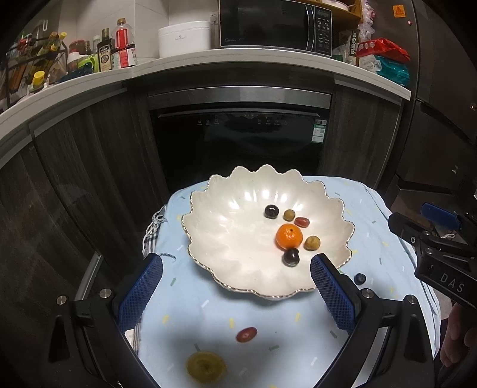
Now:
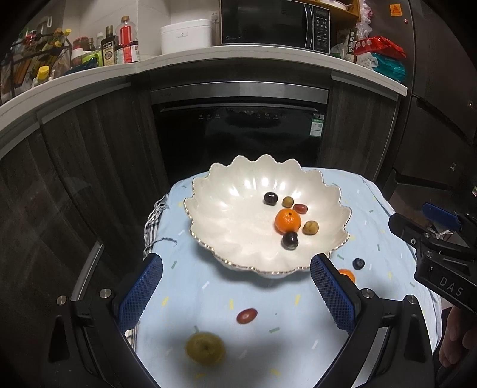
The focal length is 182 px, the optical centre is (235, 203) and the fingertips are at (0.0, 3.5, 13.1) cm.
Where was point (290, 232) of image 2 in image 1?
[291, 249]
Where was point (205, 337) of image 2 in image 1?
[205, 357]
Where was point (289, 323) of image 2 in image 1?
[289, 340]
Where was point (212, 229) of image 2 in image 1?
[211, 245]
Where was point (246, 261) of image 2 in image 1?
[246, 280]
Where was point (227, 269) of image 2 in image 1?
[227, 290]
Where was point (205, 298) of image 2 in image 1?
[205, 316]
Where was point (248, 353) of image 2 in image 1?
[248, 370]
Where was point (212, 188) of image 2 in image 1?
[211, 201]
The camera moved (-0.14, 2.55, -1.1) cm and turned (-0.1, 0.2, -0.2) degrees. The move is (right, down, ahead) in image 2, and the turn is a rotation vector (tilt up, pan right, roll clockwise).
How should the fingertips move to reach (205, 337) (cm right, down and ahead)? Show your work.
Match in image 1: (205, 357)
Lens distortion: too large to triangulate
Estimated depth ≈ 16.2 cm
Right of the camera ≈ -3.4 cm
Down from the camera ≈ 15.0 cm
Offset = (right, down, depth) − fingertips = (-3.4, 15.0, 16.2) − (0.0, 3.5, 13.1) = (-3.4, 11.5, 3.1) cm
Between the fingers? no
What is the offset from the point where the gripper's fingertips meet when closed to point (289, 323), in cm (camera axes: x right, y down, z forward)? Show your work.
Match in image 1: (289, 340)
Lens distortion: too large to triangulate
Estimated depth ≈ 20.2 cm
Right of the camera ≈ 7.3 cm
Down from the camera ≈ 16.5 cm
Offset = (right, down, depth) − fingertips = (7.3, 16.5, 20.2) − (0.0, 3.5, 13.1) = (7.3, 13.0, 7.1) cm
Between the fingers? no
